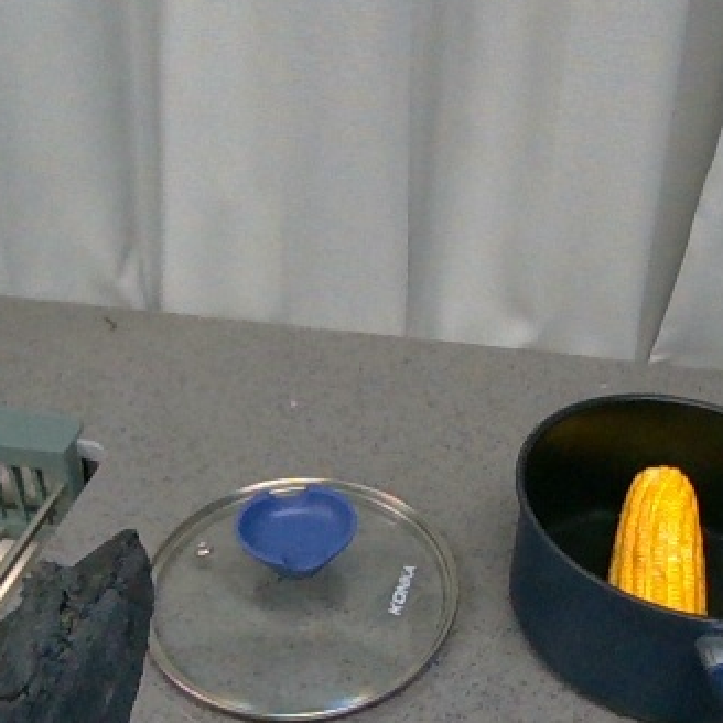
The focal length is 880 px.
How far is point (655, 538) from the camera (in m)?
0.435
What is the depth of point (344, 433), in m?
0.611
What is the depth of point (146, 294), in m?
0.740
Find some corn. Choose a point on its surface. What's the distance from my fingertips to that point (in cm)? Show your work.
Where the fingertips would meet: pixel (517, 564), depth ≈ 10.2 cm
Corn: pixel (657, 556), depth ≈ 42.6 cm
Ahead = object depth - fingertip depth = 42.6 - 10.2 = 32.4 cm
Right of the fingertips ≈ 10.1 cm
Down from the fingertips ≈ 5.5 cm
Total distance = √(ahead² + right² + down²) = √(32.4² + 10.1² + 5.5²) = 34.4 cm
